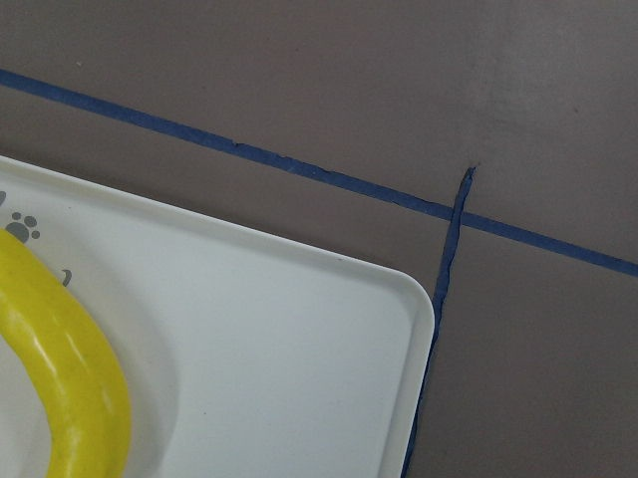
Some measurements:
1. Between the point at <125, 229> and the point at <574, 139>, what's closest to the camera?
The point at <125, 229>
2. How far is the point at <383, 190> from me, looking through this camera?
32.9cm
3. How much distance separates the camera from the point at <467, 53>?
35.2cm
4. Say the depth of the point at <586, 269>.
35.4cm
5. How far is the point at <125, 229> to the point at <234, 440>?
15.1cm
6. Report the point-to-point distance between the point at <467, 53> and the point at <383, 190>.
12.8cm
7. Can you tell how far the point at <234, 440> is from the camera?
29.4cm
